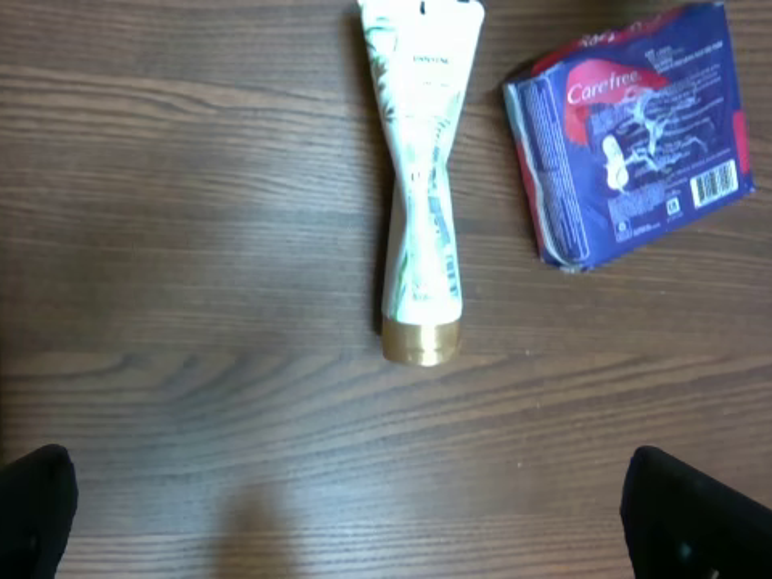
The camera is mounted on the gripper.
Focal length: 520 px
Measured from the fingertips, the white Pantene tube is 26 centimeters away.
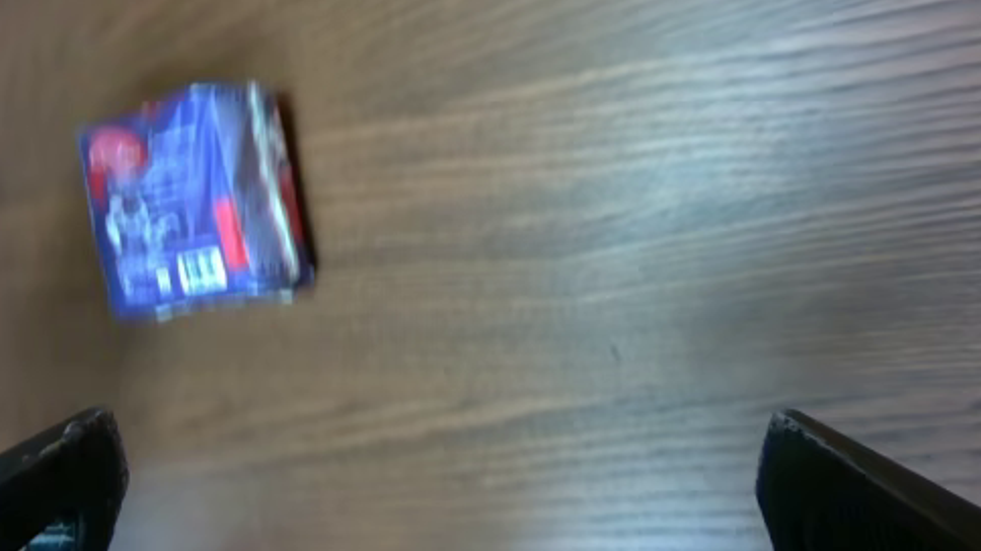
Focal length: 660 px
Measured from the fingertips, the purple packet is 31 centimeters away.
